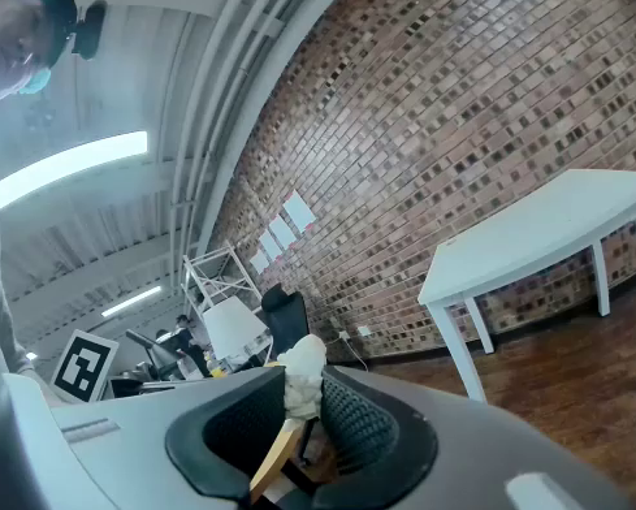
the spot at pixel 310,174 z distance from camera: 1.41 m
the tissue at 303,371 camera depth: 0.10 m
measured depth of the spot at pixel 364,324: 1.54 m
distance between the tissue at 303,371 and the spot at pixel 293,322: 1.37 m
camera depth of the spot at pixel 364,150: 1.12 m
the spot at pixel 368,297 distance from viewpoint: 1.44 m
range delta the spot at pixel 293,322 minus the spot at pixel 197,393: 1.33 m
